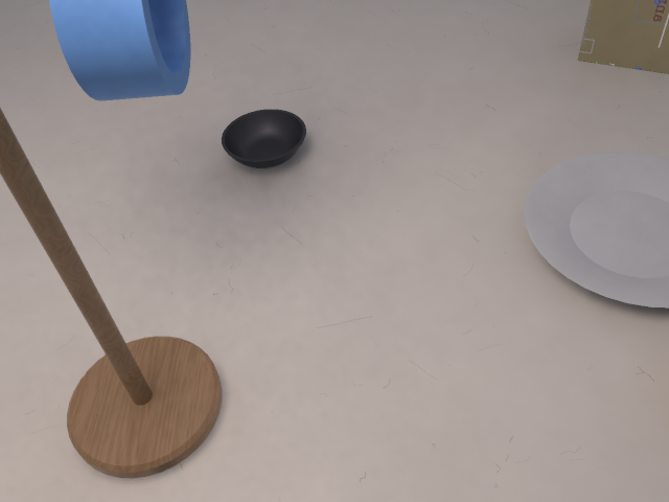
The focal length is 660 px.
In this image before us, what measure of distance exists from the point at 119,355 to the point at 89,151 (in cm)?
32.7

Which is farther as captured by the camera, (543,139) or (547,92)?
(547,92)

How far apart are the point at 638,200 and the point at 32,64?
2.215 ft

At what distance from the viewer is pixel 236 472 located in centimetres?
41.2

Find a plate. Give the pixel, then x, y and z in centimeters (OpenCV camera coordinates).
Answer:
(643, 229), at (24.1, -1.7, 51.9)

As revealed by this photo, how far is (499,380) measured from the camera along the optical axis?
44.3 centimetres

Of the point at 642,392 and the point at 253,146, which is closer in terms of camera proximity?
the point at 642,392

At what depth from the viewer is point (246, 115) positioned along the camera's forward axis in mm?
631

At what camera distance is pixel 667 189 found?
1.775 feet

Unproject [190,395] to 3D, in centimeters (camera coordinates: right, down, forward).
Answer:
(-9.6, 9.6, 43.6)

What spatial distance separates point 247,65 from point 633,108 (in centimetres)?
40.3

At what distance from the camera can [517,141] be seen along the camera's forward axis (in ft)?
2.001

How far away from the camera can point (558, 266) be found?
1.592 ft

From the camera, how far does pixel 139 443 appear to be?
41.4cm

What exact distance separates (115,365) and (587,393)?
300 millimetres

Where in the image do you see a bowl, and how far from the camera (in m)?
[263,137], 0.637 m

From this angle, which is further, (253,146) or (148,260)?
(253,146)

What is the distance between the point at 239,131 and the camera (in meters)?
0.630

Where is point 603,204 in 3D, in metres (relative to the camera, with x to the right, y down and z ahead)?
(0.219, -0.038, 0.541)
